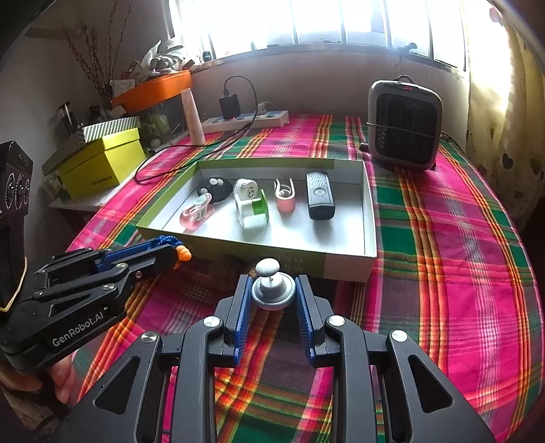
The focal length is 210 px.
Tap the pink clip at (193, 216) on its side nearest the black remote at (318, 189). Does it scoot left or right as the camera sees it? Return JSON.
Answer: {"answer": "left"}
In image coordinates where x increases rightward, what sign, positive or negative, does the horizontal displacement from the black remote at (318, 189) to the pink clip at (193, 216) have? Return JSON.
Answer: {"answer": "negative"}
